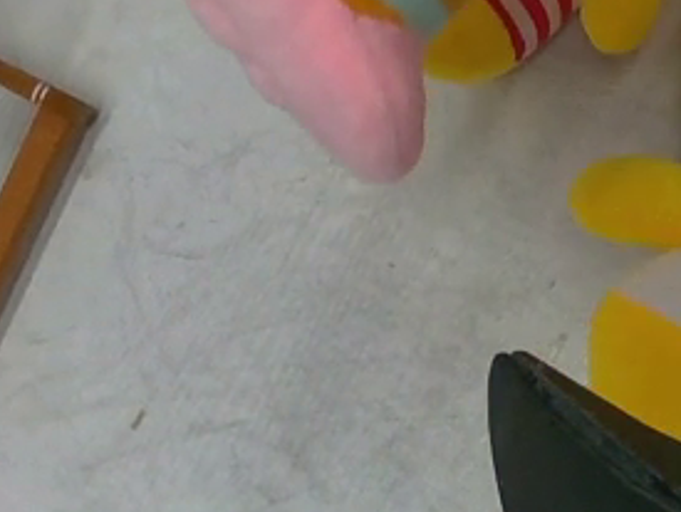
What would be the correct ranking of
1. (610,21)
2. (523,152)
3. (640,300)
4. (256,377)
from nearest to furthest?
(640,300), (610,21), (523,152), (256,377)

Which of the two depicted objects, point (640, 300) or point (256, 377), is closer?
point (640, 300)

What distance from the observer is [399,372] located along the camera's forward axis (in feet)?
1.273

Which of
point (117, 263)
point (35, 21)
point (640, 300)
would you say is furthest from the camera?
point (35, 21)

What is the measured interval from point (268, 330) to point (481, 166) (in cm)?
11.3

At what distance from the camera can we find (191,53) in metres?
0.462

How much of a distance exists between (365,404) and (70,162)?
199 millimetres

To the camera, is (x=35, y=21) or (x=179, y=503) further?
(x=35, y=21)

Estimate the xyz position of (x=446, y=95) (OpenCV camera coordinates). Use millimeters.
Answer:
(43, -65, 400)

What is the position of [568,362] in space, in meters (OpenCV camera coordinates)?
(0.082, 0.039, 0.360)

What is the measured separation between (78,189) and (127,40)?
78 millimetres

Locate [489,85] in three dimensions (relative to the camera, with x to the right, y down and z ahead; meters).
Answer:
(0.058, -0.067, 0.390)

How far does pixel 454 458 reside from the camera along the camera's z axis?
372 millimetres

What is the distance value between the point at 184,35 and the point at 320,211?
0.394 ft

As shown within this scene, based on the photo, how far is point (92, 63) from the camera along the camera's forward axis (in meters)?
0.489

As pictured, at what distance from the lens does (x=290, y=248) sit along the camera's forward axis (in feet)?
1.375

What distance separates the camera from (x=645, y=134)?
1.190 feet

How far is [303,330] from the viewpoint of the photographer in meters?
0.410

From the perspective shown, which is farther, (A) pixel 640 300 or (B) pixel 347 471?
(B) pixel 347 471

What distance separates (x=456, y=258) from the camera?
38.6 centimetres

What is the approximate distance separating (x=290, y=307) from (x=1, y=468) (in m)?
0.177

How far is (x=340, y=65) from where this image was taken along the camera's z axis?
19.4 cm

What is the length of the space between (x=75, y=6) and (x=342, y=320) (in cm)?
23.2
